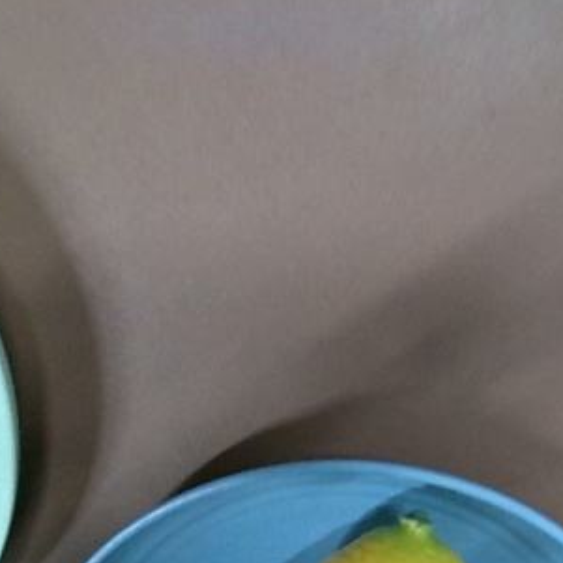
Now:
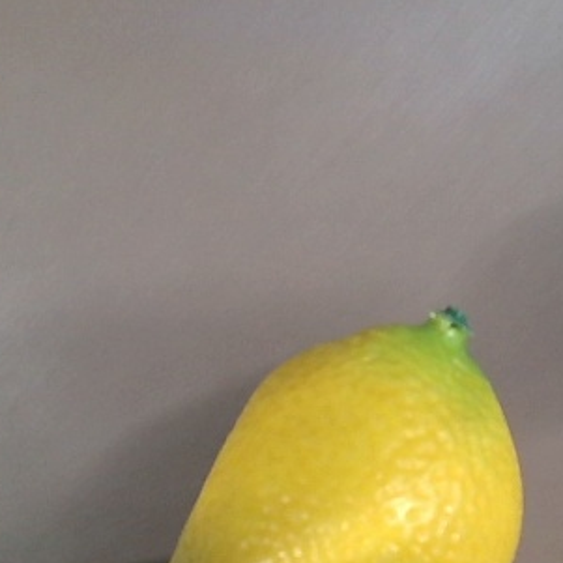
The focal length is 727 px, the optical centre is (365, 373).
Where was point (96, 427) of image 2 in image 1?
[259, 204]
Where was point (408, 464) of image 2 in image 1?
moved
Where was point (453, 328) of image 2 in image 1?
moved
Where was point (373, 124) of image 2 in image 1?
out of view
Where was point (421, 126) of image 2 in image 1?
out of view
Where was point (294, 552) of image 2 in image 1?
moved
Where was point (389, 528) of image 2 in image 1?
moved
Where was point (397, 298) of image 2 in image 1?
out of view
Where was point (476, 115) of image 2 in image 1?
out of view
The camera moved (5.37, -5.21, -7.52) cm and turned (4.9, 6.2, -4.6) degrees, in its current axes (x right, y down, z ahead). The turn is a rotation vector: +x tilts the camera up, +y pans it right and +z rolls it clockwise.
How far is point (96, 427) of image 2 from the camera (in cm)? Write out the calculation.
Match in image 1: (259, 204)
Lens distortion: small
Without the rotation = (259, 204) rotated by (-4.9, -6.2, 4.6) degrees = (191, 254)
Disparity in y = 254 - 427 = -173 px
Pixels from centre = 254 - 373 = -119 px
Depth = (focal length * move down - pixels from centre * move ahead) / disparity = (727 * (-5.21) - (-119) * (-7.52)) / (-173) = (-3787.67 - 894.88) / (-173) = -4682.55 / (-173) = 27.1 cm
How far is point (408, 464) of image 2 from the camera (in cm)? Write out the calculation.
Match in image 1: it moved, so can't triangulate
Estimated depth: about 11.9 cm
